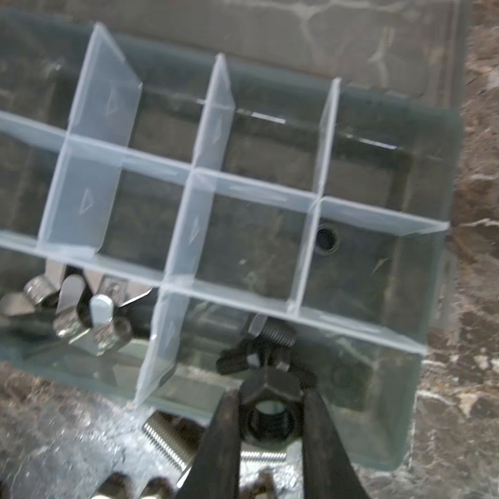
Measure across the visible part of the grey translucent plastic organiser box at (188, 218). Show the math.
True size ≈ 18.7 cm
Opposite edges: (141, 401), (230, 61)
Size in pixels = √((230 − 141)² + (401 − 61)²) = 351 px
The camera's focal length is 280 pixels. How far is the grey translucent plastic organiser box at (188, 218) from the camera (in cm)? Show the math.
Depth = focal length × true size ÷ size in pixels = 280 × 18.7 ÷ 351 = 14.9 cm
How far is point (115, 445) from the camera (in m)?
0.20
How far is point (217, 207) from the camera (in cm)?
21.1
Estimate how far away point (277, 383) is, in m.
0.09
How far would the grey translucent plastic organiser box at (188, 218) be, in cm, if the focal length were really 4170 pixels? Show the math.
Depth = focal length × true size ÷ size in pixels = 4170 × 18.7 ÷ 351 = 222.2 cm
